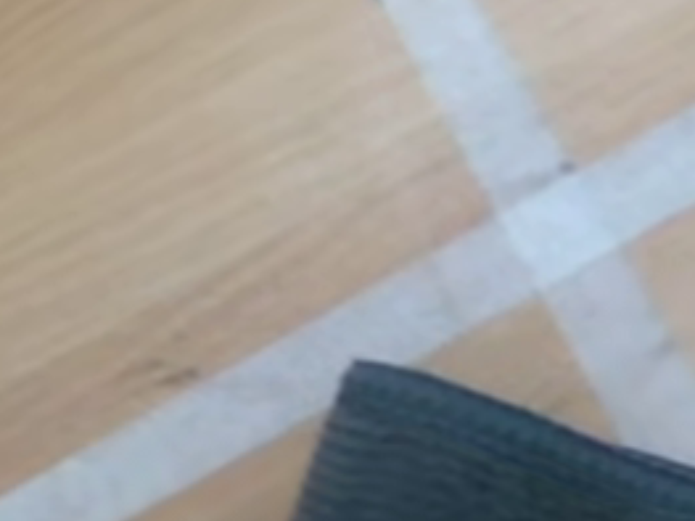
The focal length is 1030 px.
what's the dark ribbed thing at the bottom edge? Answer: looks like folded fabric
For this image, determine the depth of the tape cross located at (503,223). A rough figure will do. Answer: Estimated at 138 millimetres.
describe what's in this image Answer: A blurry close-up of a light wood-grain surface with two pale strips of tape crossing on it, and the corner of a dark, ribbed, cloth-like item at the bottom.
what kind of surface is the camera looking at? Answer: light wood-grain surface
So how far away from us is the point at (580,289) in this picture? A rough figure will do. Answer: Close to 134 millimetres.
